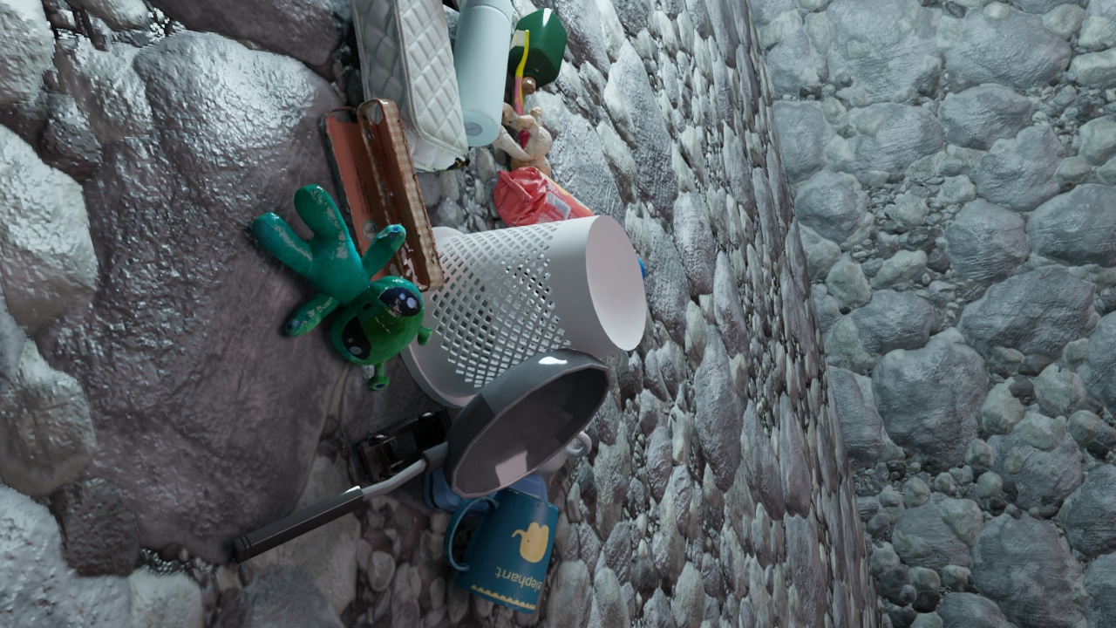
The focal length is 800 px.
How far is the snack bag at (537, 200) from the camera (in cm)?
102.3
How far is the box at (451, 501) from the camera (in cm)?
85.6
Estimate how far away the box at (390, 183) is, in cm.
74.3
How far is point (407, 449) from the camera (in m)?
0.71
